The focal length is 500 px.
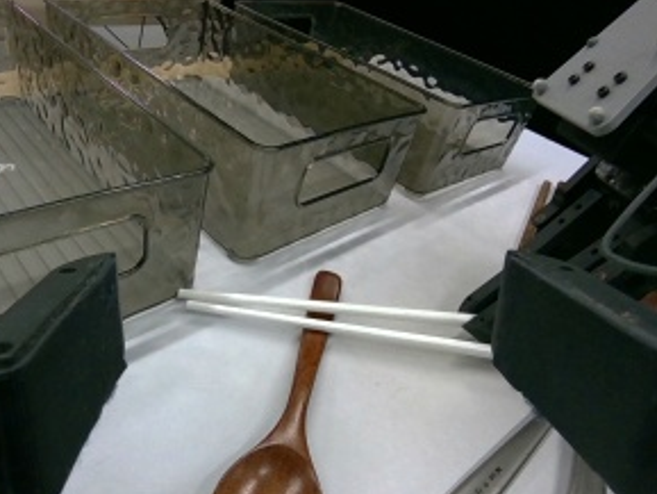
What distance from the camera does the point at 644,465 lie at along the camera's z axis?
74 millimetres

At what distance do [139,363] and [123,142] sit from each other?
0.126 m

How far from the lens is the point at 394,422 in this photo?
227mm

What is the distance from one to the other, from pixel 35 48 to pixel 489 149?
0.363 metres

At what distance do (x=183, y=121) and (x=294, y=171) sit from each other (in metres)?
0.072

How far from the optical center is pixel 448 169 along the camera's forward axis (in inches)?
15.99

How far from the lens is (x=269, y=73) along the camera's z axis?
0.448 metres

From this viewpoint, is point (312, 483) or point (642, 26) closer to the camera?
point (312, 483)

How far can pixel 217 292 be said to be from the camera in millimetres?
256

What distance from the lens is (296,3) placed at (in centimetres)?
53.9

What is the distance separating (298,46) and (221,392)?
12.07 inches

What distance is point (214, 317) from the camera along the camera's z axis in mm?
247

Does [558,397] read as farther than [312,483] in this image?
No

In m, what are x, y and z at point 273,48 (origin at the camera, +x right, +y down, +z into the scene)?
(-0.049, -0.177, 0.437)

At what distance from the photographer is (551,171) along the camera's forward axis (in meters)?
0.513

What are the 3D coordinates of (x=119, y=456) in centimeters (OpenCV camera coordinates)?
(-7.9, 7.9, 17.8)

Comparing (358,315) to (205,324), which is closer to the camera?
(205,324)
